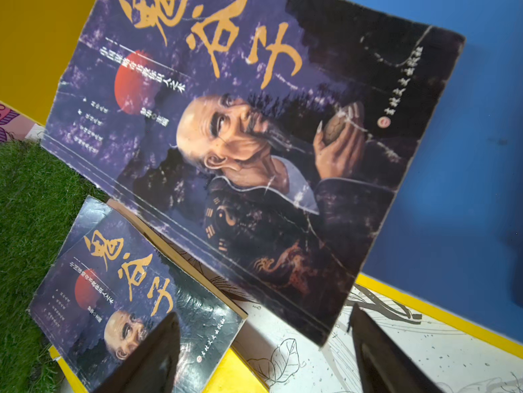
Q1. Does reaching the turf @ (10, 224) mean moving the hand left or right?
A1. left

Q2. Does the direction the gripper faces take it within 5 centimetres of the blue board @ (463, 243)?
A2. no

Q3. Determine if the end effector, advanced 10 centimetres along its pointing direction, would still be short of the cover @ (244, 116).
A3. no

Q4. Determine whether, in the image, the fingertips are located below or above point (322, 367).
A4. above

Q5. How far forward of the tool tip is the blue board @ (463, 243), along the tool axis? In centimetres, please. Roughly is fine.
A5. 3 centimetres

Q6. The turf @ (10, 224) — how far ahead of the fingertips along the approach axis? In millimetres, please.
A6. 215 millimetres

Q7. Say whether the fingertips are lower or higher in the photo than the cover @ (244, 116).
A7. lower

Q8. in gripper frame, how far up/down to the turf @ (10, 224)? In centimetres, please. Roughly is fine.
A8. 9 centimetres down

